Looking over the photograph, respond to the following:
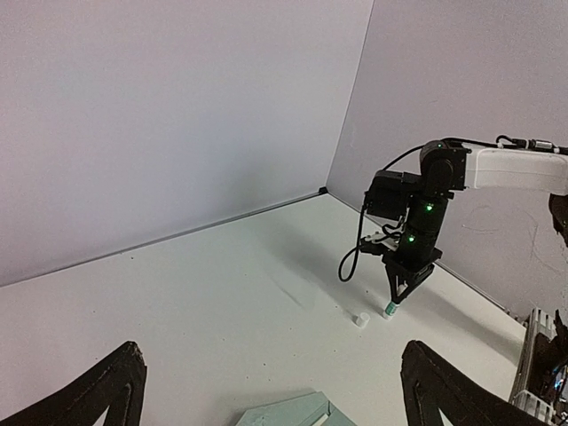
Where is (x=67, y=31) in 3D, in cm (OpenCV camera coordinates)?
(-30.1, -25.4, 31.1)

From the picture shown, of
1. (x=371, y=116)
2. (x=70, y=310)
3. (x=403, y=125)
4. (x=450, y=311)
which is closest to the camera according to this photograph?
(x=70, y=310)

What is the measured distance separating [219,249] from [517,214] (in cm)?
70.0

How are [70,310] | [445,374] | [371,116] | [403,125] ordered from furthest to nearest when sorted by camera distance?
[371,116], [403,125], [70,310], [445,374]

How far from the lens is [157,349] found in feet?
1.265

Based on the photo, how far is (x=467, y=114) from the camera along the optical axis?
23.87 inches

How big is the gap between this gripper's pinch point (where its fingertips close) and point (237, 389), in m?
0.334

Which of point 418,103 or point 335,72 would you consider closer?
point 418,103

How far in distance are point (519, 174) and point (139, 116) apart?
1.963 ft

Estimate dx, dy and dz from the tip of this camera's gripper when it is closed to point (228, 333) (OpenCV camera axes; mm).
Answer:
(-73, 143, 347)

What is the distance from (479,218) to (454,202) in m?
0.079

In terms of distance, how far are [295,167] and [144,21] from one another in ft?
1.797

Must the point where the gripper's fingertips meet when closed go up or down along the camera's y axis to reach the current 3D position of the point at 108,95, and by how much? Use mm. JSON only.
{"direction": "up", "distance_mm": 233}

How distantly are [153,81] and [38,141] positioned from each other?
0.217 metres

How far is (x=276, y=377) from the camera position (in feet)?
1.269

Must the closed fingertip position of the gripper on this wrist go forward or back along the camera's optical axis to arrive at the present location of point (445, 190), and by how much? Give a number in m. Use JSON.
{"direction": "forward", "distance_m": 0.272}

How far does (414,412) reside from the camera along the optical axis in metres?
0.077

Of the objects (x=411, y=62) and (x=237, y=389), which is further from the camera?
(x=411, y=62)

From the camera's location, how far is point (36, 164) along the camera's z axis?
1.218 ft

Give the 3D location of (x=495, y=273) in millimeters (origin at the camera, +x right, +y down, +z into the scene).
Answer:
(570, 171, 626)

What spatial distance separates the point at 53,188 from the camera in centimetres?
41.0

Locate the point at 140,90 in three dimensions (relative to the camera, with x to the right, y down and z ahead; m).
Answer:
(-0.225, -0.195, 0.445)

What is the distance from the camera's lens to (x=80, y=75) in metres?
0.361

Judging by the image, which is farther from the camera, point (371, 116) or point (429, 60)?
point (371, 116)

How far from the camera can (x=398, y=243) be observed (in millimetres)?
457

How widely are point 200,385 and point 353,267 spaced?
14.89 inches

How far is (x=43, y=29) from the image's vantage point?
11.21 inches
